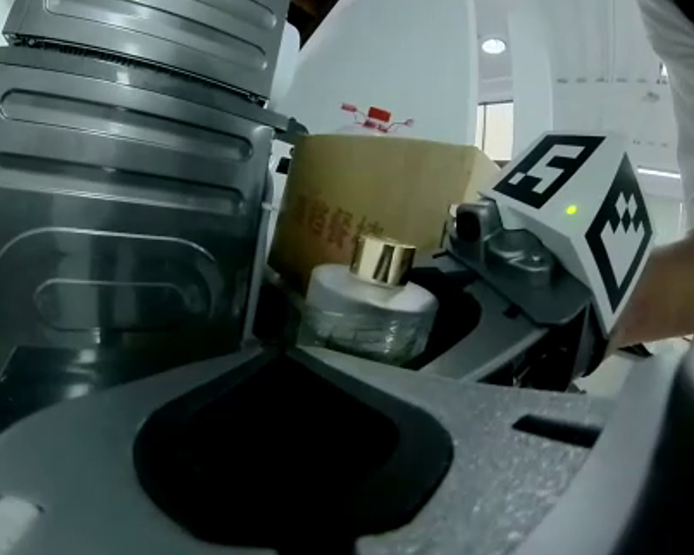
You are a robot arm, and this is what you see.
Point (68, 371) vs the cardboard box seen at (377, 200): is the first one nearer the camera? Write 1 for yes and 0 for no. 1
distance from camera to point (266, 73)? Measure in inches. ~14 in
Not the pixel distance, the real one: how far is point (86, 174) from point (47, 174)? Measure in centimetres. ~6 cm
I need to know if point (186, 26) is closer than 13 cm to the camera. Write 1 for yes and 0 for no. 0
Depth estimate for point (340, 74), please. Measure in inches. ~53 in
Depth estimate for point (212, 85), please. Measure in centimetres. ~31 cm
